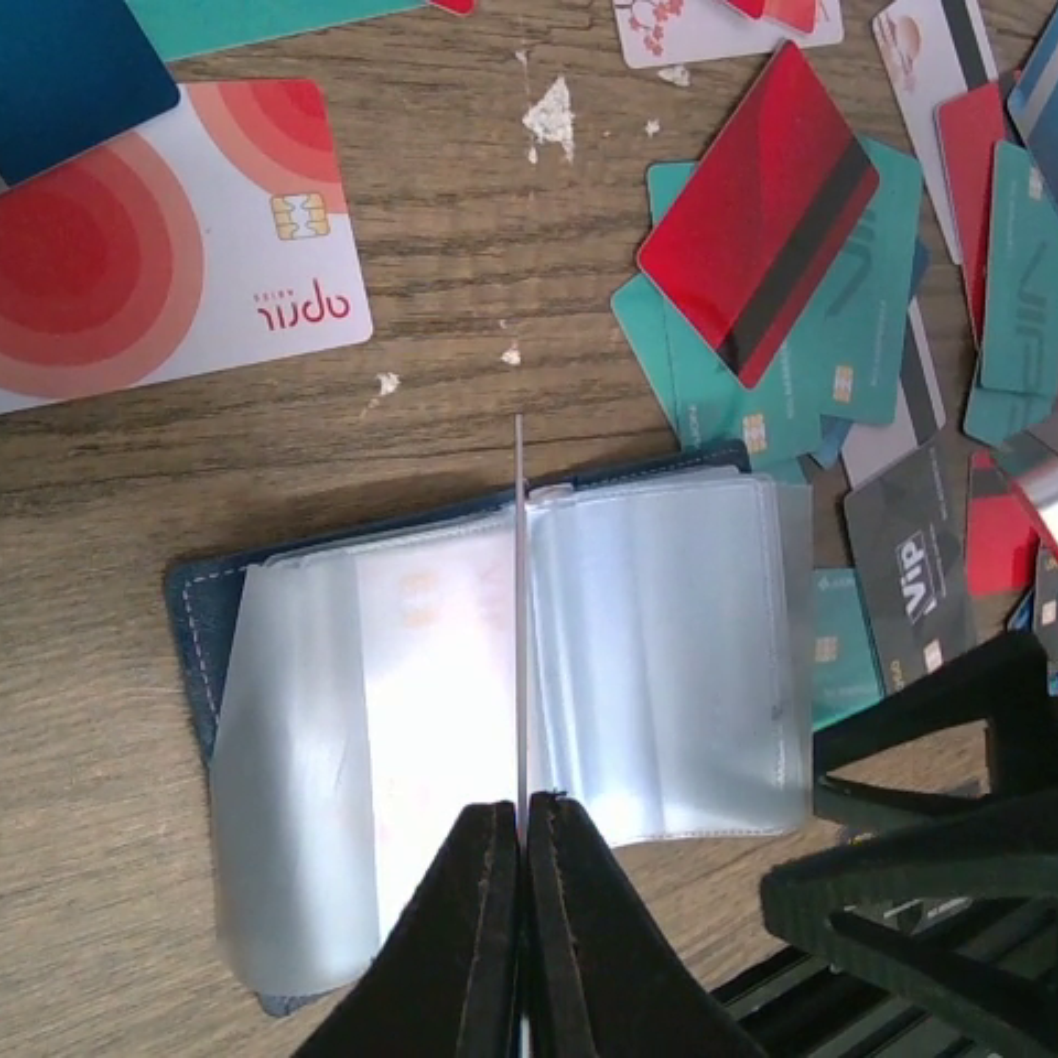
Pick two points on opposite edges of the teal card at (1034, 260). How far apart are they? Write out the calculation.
Physical span ≈ 7.8 cm
Opposite edges: (1025, 393), (1040, 178)
Span in pixels = √((1040 - 1025)² + (393 - 178)²) = 216 px
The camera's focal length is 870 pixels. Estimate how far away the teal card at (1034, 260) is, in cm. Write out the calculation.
Distance from the camera = focal length · physical span / span in pixels = 870 · 7.8 / 216 = 31.4 cm
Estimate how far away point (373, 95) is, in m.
0.184
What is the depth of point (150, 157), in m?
0.163
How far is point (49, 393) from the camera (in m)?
0.158
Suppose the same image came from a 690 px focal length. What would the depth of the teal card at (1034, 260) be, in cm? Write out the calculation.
Distance from the camera = focal length · physical span / span in pixels = 690 · 7.8 / 216 = 24.9 cm
